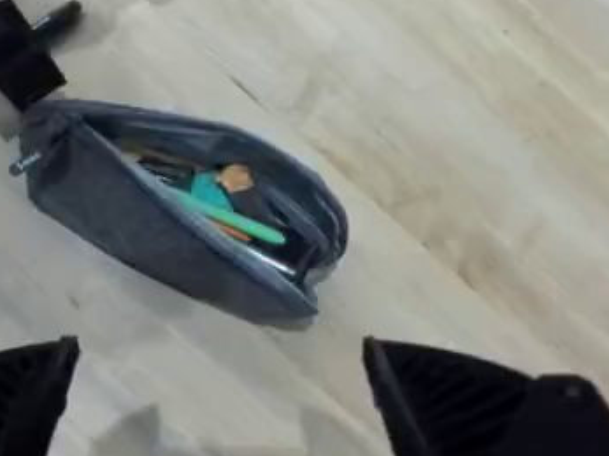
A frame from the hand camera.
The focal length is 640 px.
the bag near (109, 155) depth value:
0.395 m
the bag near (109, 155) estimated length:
0.233 m
